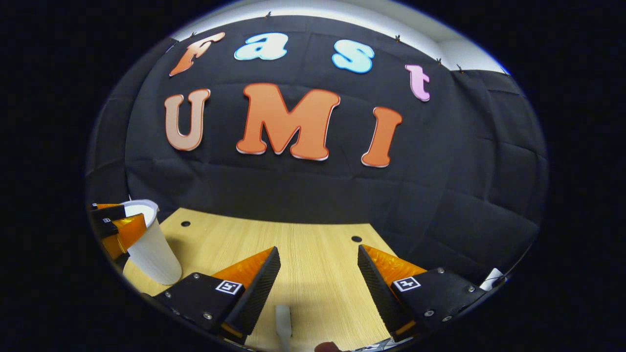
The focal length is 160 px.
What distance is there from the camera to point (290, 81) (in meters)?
0.500

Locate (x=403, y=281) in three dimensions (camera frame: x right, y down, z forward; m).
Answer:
(0.056, 0.072, 0.065)

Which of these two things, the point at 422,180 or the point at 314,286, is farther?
the point at 422,180

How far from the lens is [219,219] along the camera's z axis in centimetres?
68.3

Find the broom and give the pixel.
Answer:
(282, 320)

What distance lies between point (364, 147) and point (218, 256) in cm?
77.4

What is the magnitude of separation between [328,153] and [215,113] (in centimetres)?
51.8

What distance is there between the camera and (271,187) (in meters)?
0.670

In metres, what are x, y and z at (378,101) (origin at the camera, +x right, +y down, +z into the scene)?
(0.281, -0.391, 0.567)

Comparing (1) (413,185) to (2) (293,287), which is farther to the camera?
(1) (413,185)

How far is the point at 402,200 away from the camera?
76.1 centimetres

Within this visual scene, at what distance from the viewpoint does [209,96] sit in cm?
46.4

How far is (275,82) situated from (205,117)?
0.340 metres

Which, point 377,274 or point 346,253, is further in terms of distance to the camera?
point 346,253

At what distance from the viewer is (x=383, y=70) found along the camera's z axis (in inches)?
19.85

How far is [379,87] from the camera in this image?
0.541 meters

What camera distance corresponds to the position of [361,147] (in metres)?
0.643

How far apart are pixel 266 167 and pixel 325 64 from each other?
0.567m
